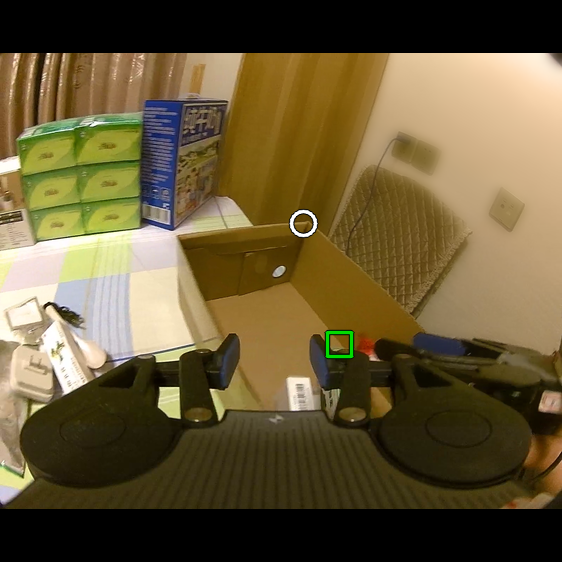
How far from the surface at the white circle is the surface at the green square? 20.2 cm
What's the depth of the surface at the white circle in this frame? 41.1 cm
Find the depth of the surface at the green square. 40.3 cm
